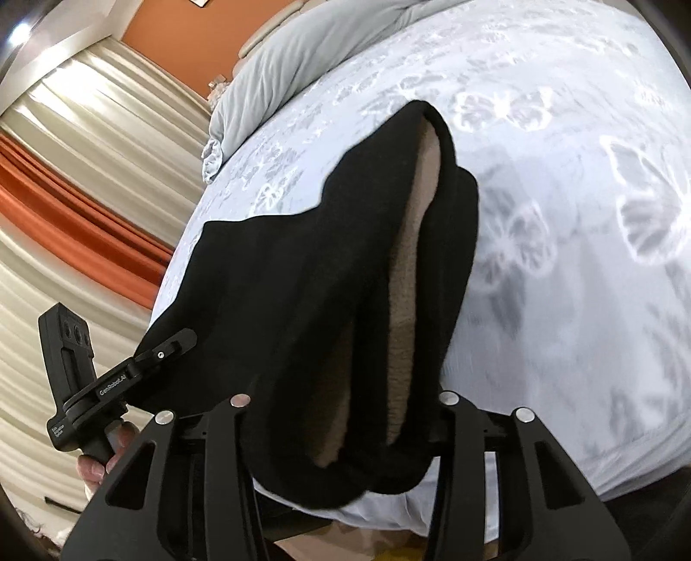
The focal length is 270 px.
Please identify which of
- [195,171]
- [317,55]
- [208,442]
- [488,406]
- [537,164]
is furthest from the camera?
[195,171]

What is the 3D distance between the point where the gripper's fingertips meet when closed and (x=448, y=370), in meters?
0.06

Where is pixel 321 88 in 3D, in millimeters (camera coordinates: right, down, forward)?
(-72, -602, 672)

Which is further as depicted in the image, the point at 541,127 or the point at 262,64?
the point at 262,64

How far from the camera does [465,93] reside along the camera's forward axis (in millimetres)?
225

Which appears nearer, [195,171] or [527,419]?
[527,419]

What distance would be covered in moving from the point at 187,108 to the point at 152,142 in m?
0.59

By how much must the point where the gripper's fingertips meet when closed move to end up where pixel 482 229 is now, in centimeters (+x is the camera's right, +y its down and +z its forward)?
(8.8, -7.0, 2.3)

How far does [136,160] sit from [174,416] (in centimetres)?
200.9

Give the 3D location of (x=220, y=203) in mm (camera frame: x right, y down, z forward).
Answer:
(-346, -214, 664)

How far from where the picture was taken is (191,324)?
0.23m

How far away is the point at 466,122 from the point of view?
20.5cm

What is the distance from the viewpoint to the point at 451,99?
0.23m

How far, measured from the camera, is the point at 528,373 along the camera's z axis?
0.10 m

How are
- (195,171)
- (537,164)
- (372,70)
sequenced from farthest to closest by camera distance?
(195,171) → (372,70) → (537,164)

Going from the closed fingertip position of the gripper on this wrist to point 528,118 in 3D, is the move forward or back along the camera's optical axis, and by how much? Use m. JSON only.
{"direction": "forward", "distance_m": 0.029}

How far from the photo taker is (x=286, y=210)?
0.34 m

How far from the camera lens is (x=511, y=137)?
0.538 feet

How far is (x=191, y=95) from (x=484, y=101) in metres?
2.66

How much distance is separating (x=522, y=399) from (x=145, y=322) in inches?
65.94

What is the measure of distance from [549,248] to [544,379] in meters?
0.07

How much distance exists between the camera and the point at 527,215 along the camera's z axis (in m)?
0.14

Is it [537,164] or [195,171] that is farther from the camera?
[195,171]

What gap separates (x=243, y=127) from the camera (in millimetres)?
894

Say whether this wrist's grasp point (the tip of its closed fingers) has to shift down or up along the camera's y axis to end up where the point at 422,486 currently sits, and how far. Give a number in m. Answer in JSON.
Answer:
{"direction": "down", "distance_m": 0.073}

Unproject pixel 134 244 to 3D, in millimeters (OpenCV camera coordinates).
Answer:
(-1238, -213, 1198)

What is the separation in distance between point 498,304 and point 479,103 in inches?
8.66
